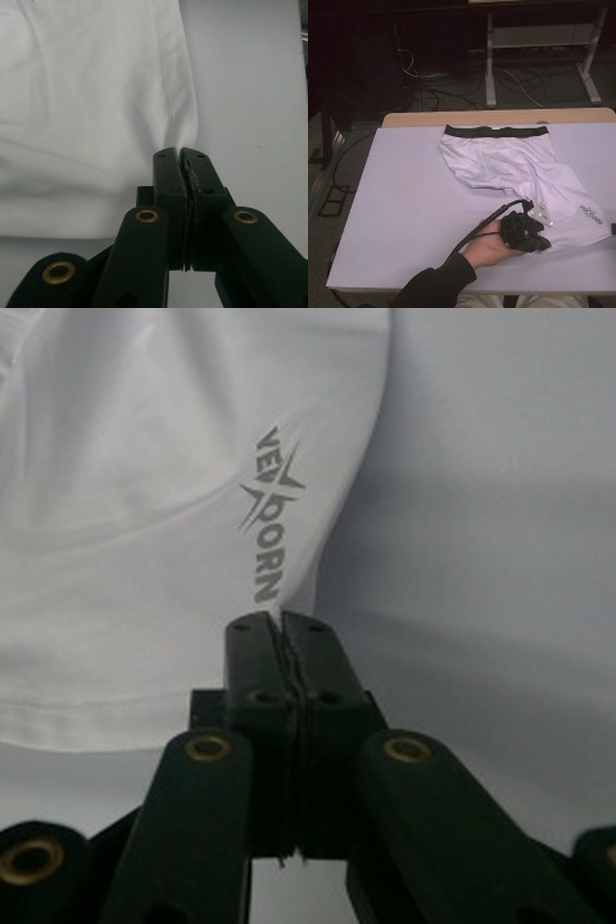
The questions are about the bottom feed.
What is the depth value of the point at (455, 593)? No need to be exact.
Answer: Estimated at 0.14 metres.
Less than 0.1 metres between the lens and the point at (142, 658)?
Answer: No.
